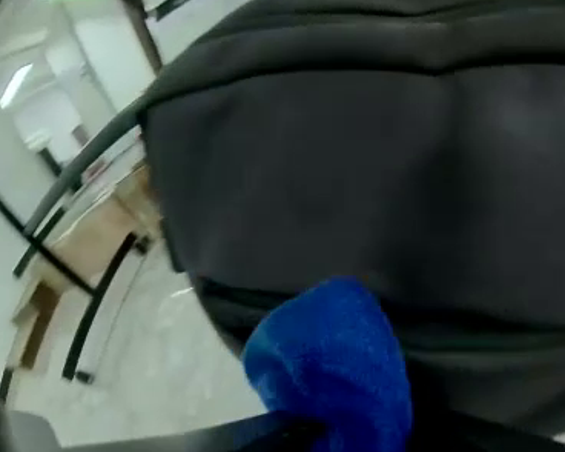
In this image, which is closer: the spot at 171,285 or the spot at 163,323?
Answer: the spot at 163,323
If I'm looking through this camera, how far away is the spot at 161,302?
Answer: about 0.660m
Estimate depth: the spot at 152,360.
Answer: about 0.505m
how far is it the spot at 163,323 to the spot at 171,285
Answer: about 0.144m
